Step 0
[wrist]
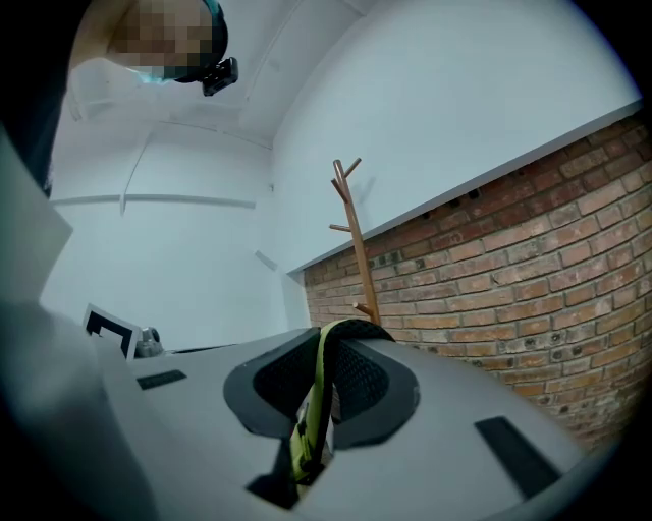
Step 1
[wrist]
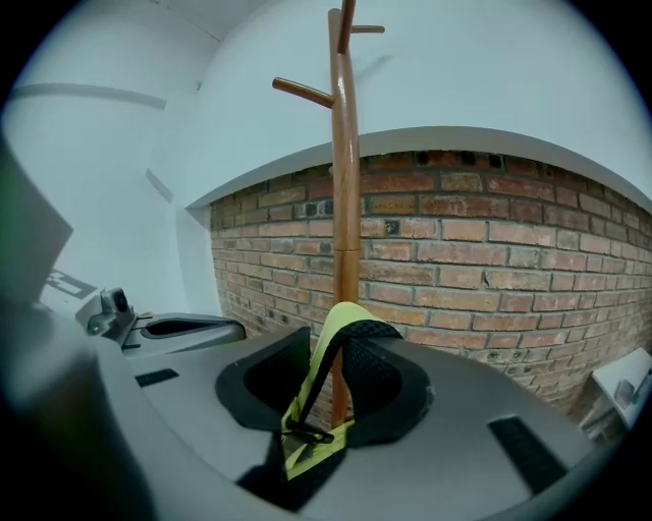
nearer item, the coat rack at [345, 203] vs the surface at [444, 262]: the coat rack at [345, 203]
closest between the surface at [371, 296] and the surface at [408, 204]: the surface at [408, 204]
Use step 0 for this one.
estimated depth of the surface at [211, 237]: 108.8 cm
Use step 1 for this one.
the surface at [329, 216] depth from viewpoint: 43.9 cm
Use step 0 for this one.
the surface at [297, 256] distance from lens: 108.0 cm
